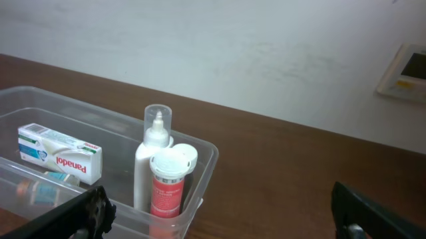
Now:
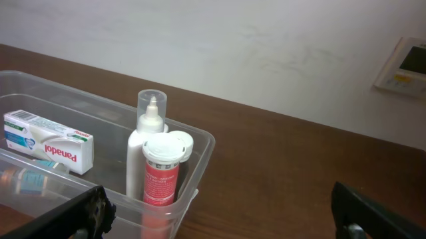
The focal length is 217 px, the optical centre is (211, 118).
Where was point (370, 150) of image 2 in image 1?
[374, 156]
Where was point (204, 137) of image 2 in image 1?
[207, 148]
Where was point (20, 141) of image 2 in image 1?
[33, 153]
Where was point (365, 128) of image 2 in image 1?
[369, 134]
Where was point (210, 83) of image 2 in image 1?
[214, 91]
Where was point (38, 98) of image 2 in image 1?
[49, 112]
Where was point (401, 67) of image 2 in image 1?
[402, 73]
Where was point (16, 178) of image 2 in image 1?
[30, 191]
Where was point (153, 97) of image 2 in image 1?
[159, 112]
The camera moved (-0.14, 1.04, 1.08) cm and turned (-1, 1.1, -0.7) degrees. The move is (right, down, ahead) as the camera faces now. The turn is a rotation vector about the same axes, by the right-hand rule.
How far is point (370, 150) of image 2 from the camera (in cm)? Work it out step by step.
In image 1: (374, 156)
Lens distortion: small
With the camera's turn undone = (374, 156) rotated by (1, -1.1, 0.7) degrees = (367, 154)
Disparity in y = 154 - 150 = 4 px, too small to triangulate
Estimated depth ≈ 53.7 cm
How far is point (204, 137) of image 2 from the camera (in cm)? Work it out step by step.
In image 1: (207, 148)
Lens distortion: small
With the camera's turn undone = (207, 148) rotated by (1, -1.1, 0.7) degrees = (203, 144)
Disparity in y = 144 - 137 = 7 px, too small to triangulate
Estimated depth ≈ 26.5 cm
